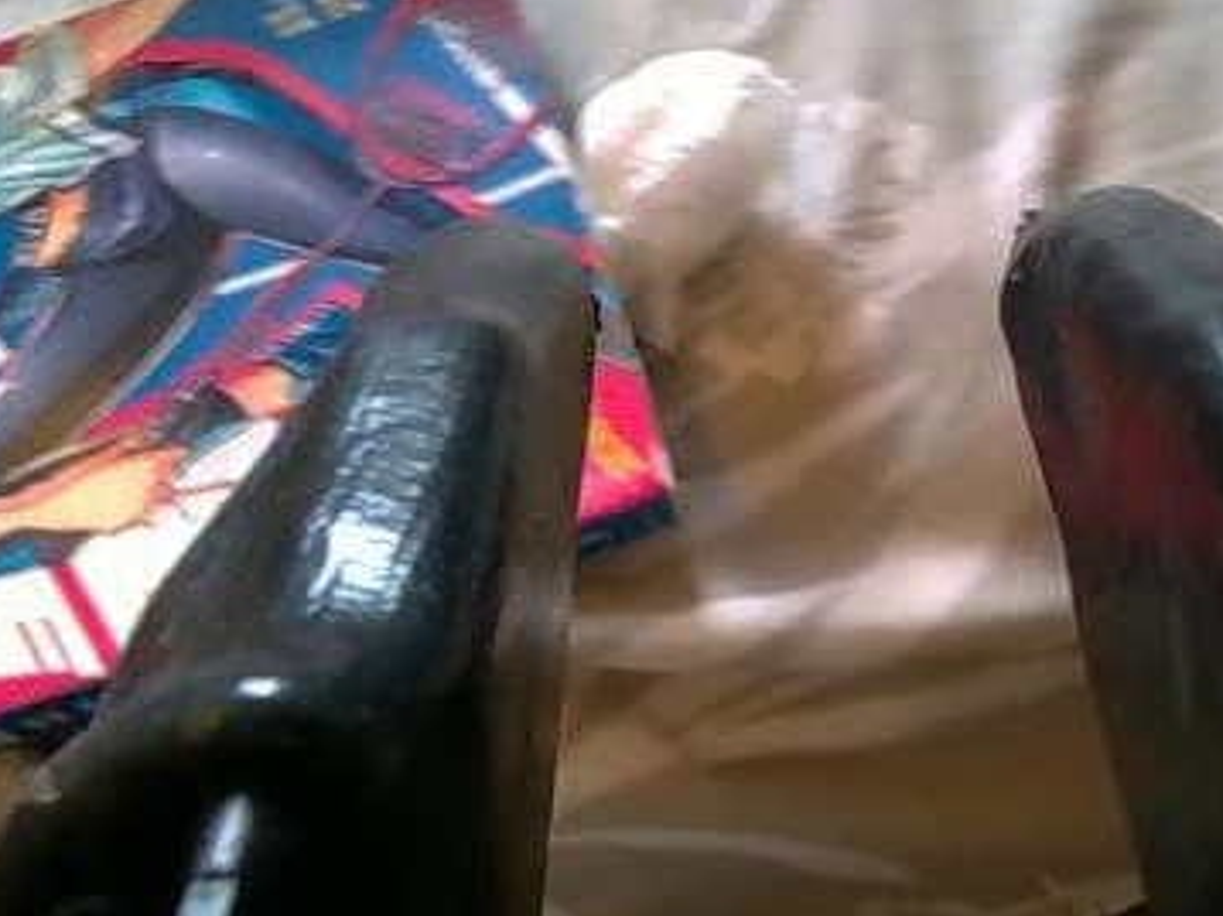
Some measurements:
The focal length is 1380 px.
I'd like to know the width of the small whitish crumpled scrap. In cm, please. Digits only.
3.6
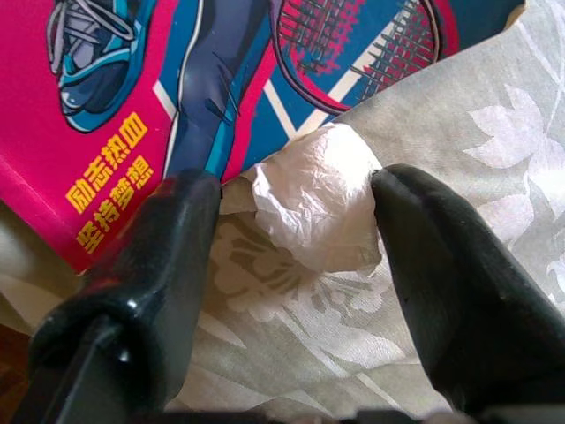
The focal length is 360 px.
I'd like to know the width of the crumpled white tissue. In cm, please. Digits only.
3.3
